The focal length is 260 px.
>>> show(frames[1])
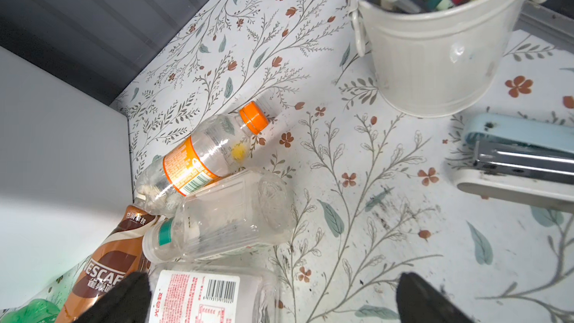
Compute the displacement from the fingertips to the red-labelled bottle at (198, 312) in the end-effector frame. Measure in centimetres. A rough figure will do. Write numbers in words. six centimetres to the left / twelve centimetres down / six centimetres forward
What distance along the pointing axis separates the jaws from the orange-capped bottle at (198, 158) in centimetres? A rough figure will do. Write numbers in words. sixteen centimetres
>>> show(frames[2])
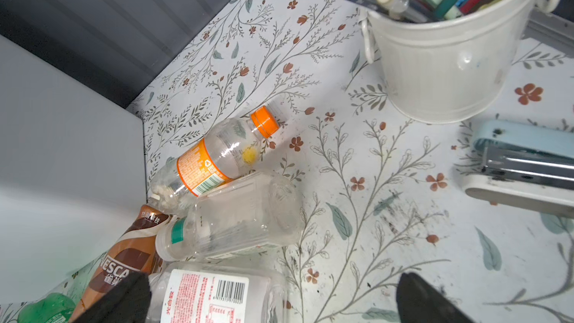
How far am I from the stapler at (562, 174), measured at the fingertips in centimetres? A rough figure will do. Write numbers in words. nineteen centimetres
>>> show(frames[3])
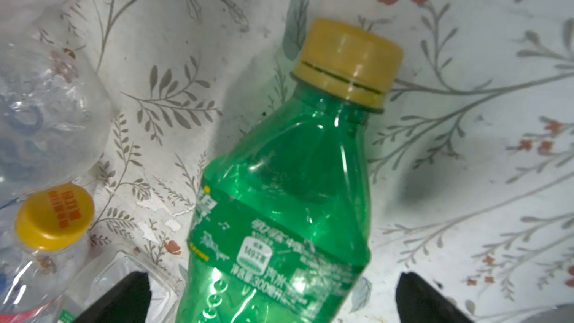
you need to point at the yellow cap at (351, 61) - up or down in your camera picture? up
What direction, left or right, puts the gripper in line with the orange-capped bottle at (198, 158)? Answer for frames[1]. left
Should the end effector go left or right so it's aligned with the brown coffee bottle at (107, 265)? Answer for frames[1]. left
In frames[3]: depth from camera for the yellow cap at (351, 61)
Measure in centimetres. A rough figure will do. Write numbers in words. eight centimetres
